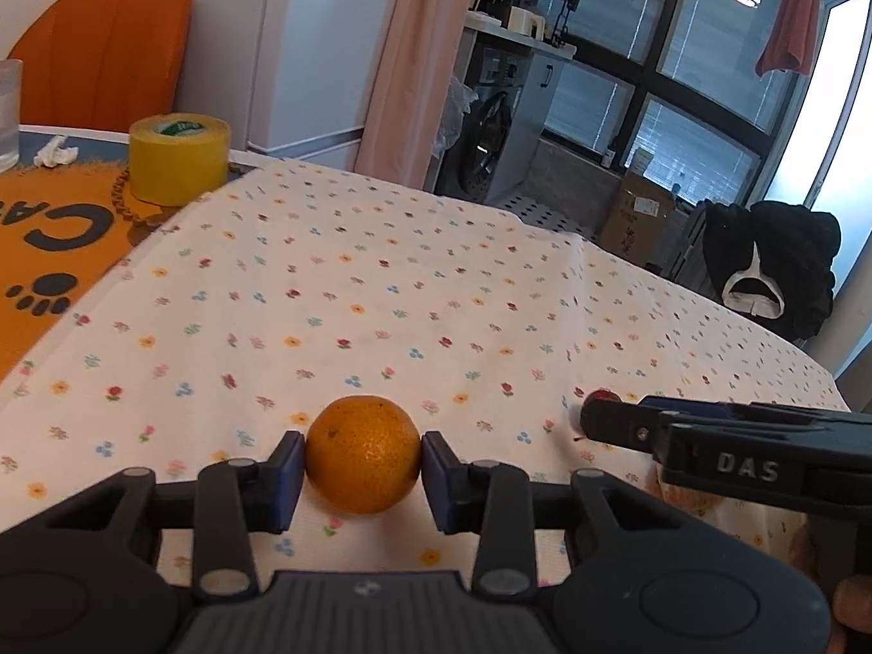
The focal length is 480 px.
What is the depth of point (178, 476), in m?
0.15
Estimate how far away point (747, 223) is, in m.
0.88
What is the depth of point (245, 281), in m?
0.25
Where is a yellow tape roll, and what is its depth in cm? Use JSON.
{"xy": [178, 153], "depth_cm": 30.2}
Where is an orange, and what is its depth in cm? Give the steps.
Location: (361, 443)
Endpoints: (362, 395), (362, 514)
Size in the image = 514 - 395 = 119 px
Physical size ≈ 3.8 cm
Depth = focal length * physical size / size in the image = 480 * 3.8 / 119 = 15.3 cm
